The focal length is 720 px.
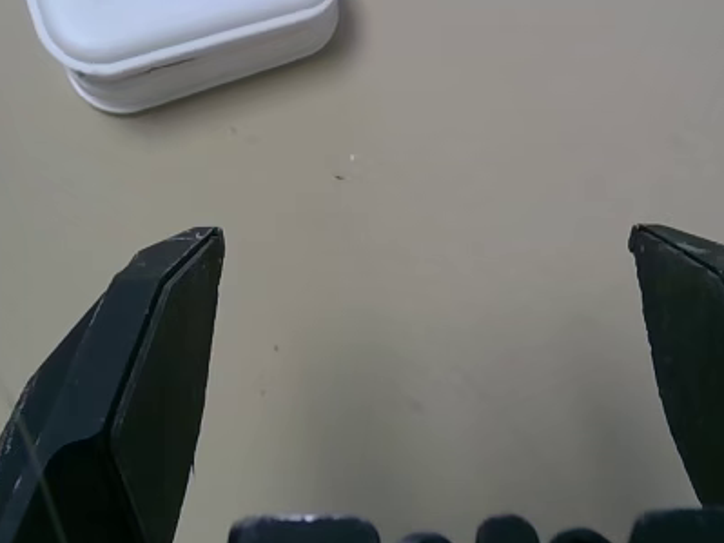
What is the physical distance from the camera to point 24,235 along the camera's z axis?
0.214 metres

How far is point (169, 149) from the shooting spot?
8.74 inches

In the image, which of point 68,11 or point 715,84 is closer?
point 68,11

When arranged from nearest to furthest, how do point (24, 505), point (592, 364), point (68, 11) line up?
1. point (24, 505)
2. point (68, 11)
3. point (592, 364)

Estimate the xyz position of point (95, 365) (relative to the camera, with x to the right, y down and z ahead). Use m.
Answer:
(-0.032, 0.011, 0.088)

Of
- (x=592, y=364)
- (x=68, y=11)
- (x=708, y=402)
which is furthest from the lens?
(x=592, y=364)

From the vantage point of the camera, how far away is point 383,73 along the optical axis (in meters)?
0.231

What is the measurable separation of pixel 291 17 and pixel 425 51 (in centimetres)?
4.7

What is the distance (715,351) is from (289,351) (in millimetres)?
139

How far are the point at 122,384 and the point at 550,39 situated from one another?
20.1 centimetres

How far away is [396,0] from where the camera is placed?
235mm

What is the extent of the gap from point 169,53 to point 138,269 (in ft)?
0.397

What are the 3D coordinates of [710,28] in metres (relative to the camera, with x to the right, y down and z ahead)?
(0.123, -0.086, 0.243)

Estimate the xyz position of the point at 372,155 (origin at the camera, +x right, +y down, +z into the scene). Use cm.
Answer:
(0.4, -3.7, 22.7)

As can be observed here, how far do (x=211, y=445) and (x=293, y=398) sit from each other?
0.026 meters

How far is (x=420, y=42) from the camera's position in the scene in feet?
0.768

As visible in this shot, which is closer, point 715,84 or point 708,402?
point 708,402

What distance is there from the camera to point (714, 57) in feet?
0.791

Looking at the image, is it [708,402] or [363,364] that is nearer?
[708,402]

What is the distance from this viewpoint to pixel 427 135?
0.229m

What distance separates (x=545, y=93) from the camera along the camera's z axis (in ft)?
0.769

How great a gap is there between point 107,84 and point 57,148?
2.7 centimetres

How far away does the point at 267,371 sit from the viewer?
0.704 feet
